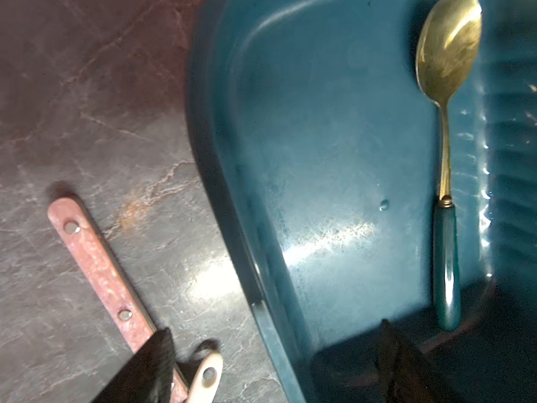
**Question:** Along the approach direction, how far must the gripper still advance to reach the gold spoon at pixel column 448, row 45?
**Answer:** 9.1 centimetres ahead.

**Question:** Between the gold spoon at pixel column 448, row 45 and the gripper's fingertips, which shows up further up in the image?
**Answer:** In the image, the gold spoon at pixel column 448, row 45 appears further up.

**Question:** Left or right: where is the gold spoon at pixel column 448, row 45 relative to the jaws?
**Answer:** Confirmed: right.

